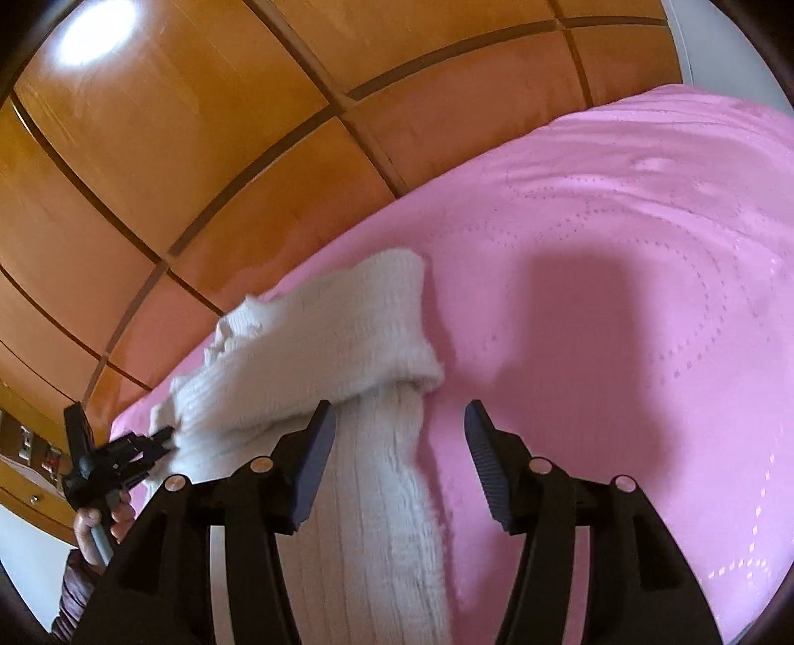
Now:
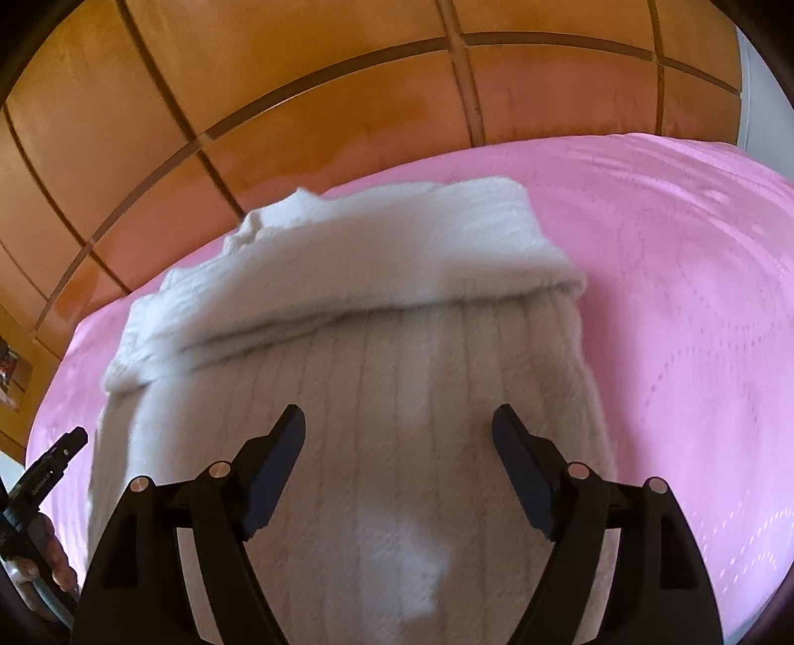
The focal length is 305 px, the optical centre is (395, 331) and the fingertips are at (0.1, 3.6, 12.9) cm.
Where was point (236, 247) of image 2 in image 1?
[214, 357]
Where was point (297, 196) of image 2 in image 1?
[247, 304]
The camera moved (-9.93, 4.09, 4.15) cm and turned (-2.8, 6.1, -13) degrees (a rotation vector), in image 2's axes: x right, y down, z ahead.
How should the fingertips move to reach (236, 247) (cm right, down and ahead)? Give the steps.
Match in image 1: (214, 357)
Lens distortion: too large to triangulate
Depth by eye ≈ 28.0 cm
Right of the camera ≈ -16.7 cm
Down from the camera ≈ -8.8 cm
Offset = (right, down, depth) - fingertips = (-16.7, -8.8, 28.0) - (0.1, 3.6, 12.9) = (-16.8, -12.4, 15.1) cm
Is that point where the fingertips would close? no
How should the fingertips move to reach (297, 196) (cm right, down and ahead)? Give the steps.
Match in image 1: (247, 304)
Lens distortion: significant, but it mostly cancels in the depth
Corrected for the turn = (247, 304) rotated by (2.8, -6.1, 13) degrees = (216, 248)
Disparity in x = 216 - 297 = -81 px
Pixels from centre = 216 - 395 = -179 px
Depth = (focal length * move right - pixels from centre * move ahead) / disparity = (305 * (-9.93) - (-179) * 4.15) / (-81) = (-3028.65 - (-742.85)) / (-81) = -2285.8 / (-81) = 28.2 cm
Right of the camera ≈ -10.1 cm
Down from the camera ≈ -14.1 cm
Offset = (right, down, depth) - fingertips = (-10.1, -14.1, 28.2) - (0.1, 3.6, 12.9) = (-10.2, -17.7, 15.3) cm
Is that point where the fingertips would close? no
